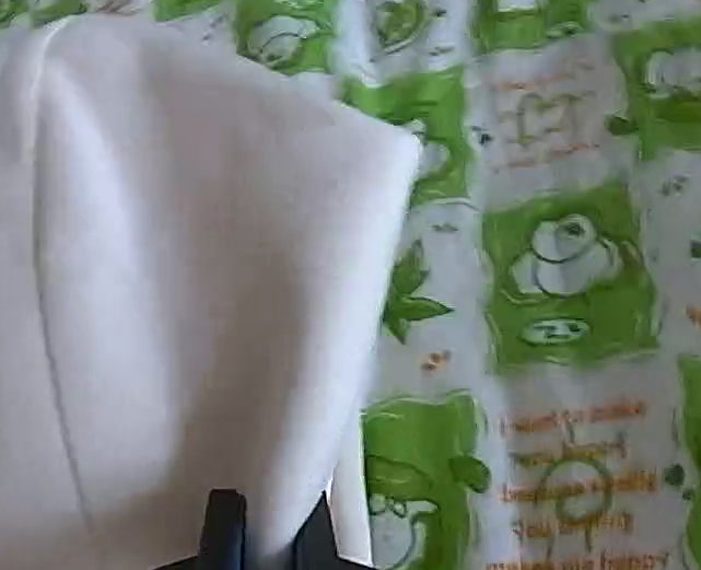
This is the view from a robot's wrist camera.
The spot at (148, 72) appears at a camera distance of 0.14 meters.
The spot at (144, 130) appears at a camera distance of 0.13 meters.
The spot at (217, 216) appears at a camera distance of 0.12 meters.
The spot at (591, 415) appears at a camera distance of 0.12 meters.
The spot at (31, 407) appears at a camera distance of 0.11 meters.
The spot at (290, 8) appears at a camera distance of 0.21 meters.
